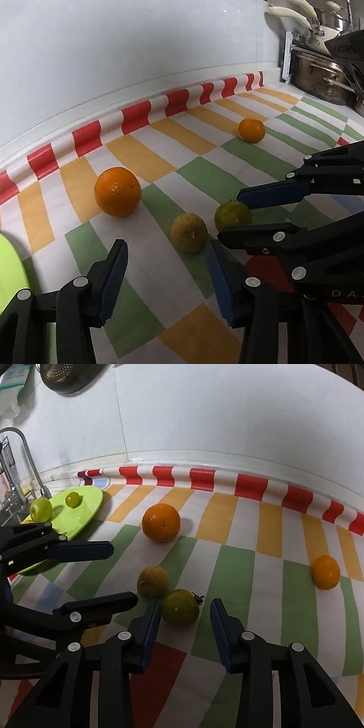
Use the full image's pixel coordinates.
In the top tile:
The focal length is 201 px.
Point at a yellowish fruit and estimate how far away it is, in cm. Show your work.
Position in the image: (189, 232)
Edges: (188, 212), (188, 254)
Span in pixels = 254 - 212 = 42 px
Physical span ≈ 2.9 cm
Depth = focal length × physical span / span in pixels = 201 × 2.9 / 42 = 13.9 cm
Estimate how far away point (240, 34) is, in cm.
30.9
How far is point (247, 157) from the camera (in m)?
0.216
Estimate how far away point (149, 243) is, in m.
0.152
